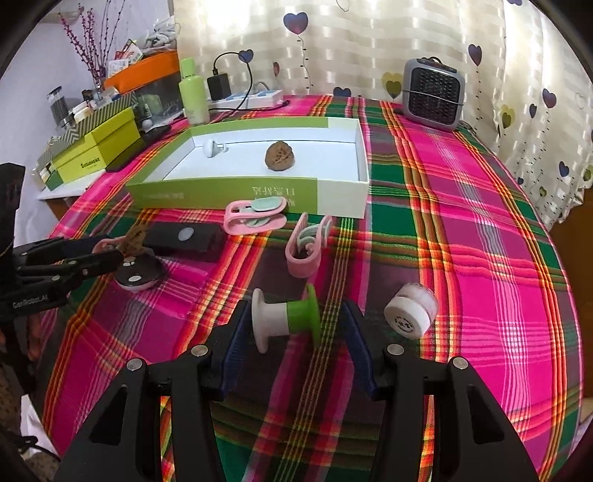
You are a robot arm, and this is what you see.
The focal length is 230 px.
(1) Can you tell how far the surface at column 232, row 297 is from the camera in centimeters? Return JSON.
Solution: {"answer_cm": 14.2}
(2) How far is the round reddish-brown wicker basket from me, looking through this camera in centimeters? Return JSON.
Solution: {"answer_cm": null}
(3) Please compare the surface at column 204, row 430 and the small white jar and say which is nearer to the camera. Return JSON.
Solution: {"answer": "surface at column 204, row 430"}
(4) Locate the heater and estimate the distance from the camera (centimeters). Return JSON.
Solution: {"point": [433, 92], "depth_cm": 27.6}
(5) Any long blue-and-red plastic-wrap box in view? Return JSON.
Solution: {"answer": false}
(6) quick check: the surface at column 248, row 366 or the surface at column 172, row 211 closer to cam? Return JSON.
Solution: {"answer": "surface at column 248, row 366"}
